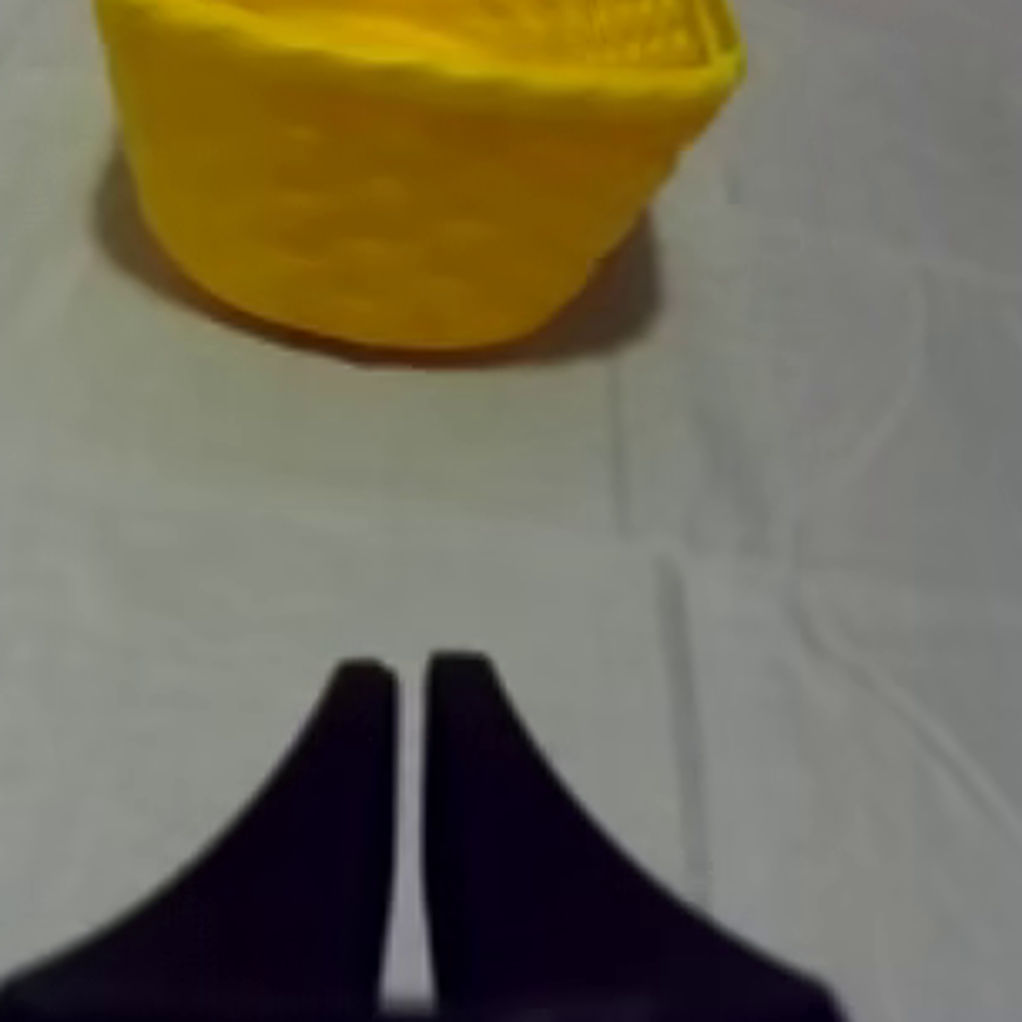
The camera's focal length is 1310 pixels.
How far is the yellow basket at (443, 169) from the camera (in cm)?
35.0
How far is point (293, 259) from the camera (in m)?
0.36
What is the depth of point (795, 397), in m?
0.43
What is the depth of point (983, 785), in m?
0.33
